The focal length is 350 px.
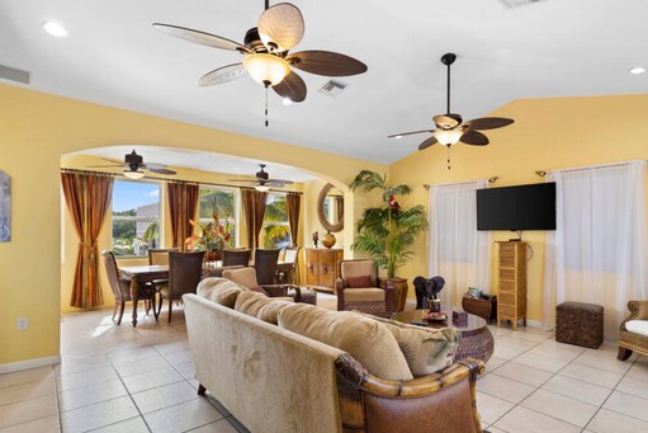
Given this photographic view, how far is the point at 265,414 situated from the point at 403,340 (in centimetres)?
92

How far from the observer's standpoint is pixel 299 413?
5.20 feet

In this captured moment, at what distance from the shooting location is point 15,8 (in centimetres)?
270

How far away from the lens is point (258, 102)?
13.6ft

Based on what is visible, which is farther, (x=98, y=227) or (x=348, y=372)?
(x=98, y=227)

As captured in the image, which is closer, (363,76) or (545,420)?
(545,420)

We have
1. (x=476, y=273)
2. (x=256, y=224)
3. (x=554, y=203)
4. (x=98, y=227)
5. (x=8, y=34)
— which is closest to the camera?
(x=8, y=34)

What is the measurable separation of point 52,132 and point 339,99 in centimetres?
301

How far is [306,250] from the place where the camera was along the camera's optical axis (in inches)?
323

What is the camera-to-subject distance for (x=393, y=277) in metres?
6.07

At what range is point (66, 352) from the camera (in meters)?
3.92

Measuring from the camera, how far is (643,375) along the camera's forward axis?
117 inches

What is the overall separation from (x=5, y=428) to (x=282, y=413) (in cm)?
207

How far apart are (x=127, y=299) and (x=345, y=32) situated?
4.42m

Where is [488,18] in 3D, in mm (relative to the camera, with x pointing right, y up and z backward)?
(1350, 1603, -2838)

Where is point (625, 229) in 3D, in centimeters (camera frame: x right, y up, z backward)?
(354, -15, -383)

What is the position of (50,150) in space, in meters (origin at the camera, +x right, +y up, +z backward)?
(-2.69, 0.64, -3.70)

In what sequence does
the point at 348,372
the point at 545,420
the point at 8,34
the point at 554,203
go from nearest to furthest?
the point at 348,372 → the point at 545,420 → the point at 8,34 → the point at 554,203

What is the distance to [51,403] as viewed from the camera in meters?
2.76

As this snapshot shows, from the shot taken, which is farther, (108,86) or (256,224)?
(256,224)

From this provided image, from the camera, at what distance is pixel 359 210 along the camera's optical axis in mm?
6538

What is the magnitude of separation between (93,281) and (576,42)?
7.35m

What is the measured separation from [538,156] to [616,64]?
62.6 inches
